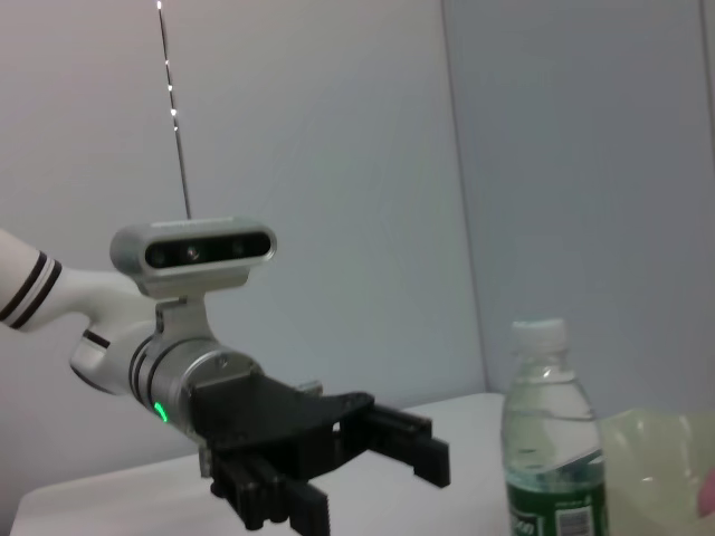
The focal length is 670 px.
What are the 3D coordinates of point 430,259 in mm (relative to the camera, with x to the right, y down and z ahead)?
(90, -14, 928)

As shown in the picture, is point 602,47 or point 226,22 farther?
point 226,22

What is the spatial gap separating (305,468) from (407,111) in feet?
2.20

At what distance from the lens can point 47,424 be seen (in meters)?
0.76

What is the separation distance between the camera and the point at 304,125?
0.86 meters

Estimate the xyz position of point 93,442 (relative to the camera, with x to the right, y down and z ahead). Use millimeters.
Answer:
(-310, 198, 780)

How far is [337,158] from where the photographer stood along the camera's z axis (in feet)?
2.88

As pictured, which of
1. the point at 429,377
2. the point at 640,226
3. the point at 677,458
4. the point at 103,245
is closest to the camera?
the point at 677,458

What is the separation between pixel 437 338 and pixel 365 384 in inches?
4.69

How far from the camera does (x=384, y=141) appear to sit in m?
0.90

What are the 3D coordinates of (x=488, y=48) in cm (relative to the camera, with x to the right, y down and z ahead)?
(15.1, -27.1, 83.4)

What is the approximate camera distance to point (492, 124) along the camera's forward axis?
851 mm

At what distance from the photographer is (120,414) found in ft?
2.59

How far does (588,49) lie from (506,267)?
289 millimetres

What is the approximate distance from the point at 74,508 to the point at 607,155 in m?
0.63

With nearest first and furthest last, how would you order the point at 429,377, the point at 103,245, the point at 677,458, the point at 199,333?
the point at 199,333, the point at 677,458, the point at 103,245, the point at 429,377

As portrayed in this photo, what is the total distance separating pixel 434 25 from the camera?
0.91 m

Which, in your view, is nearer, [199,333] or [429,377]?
[199,333]

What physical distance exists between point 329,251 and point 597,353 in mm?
349

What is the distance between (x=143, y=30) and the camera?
31.22 inches

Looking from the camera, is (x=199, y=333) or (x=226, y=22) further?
(x=226, y=22)

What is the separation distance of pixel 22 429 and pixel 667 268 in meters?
0.69

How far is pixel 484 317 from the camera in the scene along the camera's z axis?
3.080 feet
